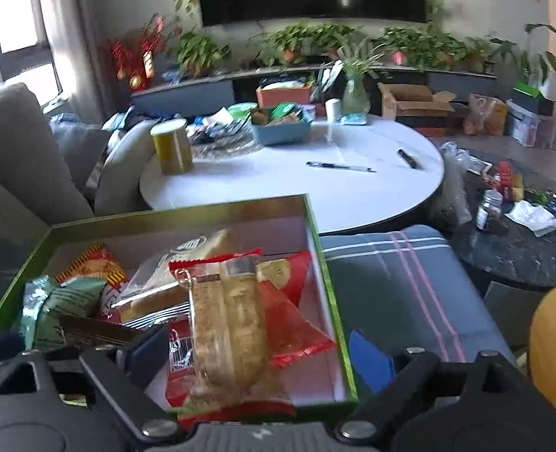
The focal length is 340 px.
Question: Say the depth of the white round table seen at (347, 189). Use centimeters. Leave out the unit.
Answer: 62.3

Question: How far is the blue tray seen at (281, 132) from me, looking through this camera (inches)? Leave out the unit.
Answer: 32.0

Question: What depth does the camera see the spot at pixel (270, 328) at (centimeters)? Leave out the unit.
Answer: 19.9

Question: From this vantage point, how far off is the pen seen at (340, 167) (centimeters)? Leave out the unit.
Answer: 69.8

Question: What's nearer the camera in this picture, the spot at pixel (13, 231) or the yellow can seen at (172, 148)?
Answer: spot at pixel (13, 231)

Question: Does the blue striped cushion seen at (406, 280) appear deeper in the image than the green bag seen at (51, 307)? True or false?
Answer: True.

